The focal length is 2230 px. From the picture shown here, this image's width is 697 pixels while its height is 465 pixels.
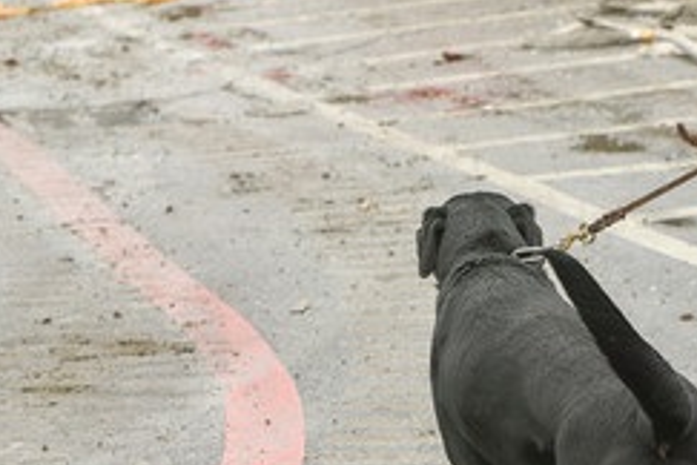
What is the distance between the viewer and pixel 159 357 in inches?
281

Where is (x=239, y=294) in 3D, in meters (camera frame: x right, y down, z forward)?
(-0.38, 0.22, 7.85)

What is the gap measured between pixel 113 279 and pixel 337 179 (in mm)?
1767

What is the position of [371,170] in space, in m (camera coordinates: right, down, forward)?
(0.10, -0.27, 9.81)

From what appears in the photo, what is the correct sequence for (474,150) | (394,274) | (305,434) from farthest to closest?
1. (474,150)
2. (394,274)
3. (305,434)

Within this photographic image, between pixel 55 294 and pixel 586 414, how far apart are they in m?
4.39

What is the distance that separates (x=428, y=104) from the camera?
448 inches

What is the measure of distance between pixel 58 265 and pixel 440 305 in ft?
13.1

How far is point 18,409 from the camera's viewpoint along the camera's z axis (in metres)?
6.65

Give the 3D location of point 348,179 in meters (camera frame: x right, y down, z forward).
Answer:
(0.00, -0.23, 9.66)

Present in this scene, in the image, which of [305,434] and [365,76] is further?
[365,76]

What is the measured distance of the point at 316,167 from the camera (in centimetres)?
994

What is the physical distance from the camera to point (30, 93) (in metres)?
12.3

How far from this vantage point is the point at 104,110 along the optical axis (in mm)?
11625

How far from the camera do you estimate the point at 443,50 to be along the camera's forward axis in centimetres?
1304

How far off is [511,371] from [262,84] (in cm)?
823

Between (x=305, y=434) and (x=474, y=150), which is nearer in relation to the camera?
(x=305, y=434)

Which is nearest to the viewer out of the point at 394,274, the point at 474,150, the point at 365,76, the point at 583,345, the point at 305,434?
the point at 583,345

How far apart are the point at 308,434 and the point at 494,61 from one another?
6.56m

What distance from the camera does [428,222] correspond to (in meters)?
4.84

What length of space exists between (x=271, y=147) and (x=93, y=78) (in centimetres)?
249

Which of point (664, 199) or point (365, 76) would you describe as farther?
point (365, 76)

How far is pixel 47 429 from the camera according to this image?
21.2ft
